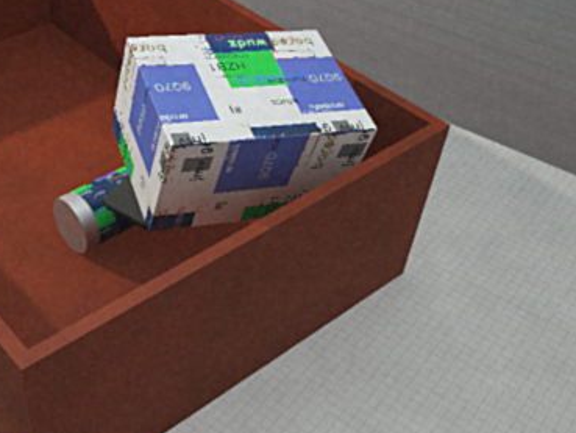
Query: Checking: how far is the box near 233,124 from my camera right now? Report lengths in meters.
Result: It's roughly 0.601 m from the lens.
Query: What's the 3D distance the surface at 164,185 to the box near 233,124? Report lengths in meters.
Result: They're about 0.066 m apart.
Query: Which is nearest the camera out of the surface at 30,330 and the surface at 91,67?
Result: The surface at 30,330 is closer.
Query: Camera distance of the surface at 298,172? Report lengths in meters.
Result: It's about 0.649 m away.
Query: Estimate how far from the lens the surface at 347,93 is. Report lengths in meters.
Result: 0.662 m, roughly.
